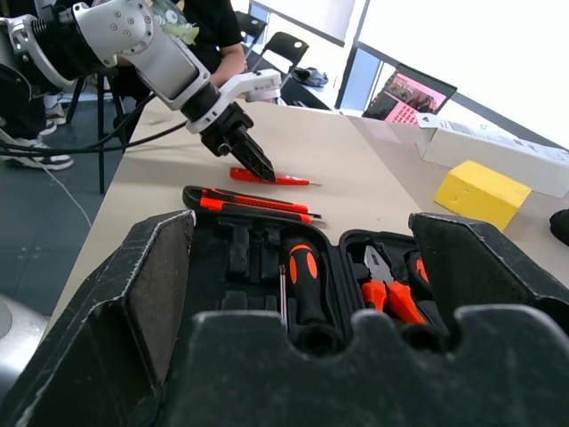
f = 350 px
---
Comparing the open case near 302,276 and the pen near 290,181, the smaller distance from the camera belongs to the open case.
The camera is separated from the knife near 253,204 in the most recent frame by 384 mm.
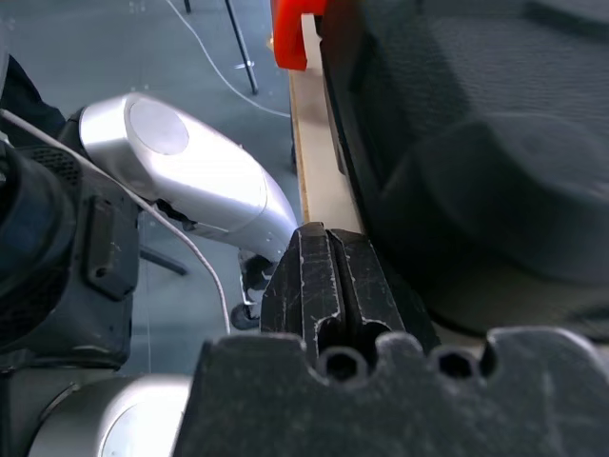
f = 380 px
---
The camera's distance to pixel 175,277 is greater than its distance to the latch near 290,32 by 872 mm.
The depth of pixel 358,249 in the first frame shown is 347 mm.
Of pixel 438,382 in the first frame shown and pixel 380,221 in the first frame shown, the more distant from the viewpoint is pixel 380,221 in the first frame shown.
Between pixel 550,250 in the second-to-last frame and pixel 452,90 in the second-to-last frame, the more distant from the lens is pixel 452,90 in the second-to-last frame.
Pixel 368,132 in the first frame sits 710 mm from the camera.
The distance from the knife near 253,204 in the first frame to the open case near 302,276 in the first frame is 124 mm.
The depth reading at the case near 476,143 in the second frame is 86 mm.
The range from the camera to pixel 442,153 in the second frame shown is 88 mm.
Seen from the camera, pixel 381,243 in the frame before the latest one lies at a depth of 345 mm.
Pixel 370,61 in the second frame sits 107 mm from the camera.
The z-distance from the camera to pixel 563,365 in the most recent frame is 48 mm.
